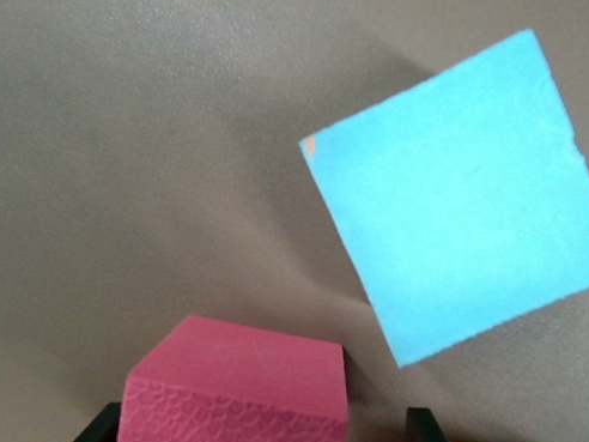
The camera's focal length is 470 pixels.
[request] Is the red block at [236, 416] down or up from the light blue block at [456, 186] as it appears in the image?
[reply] down
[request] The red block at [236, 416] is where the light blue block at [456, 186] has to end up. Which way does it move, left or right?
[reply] left
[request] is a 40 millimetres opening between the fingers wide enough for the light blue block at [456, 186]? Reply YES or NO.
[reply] NO
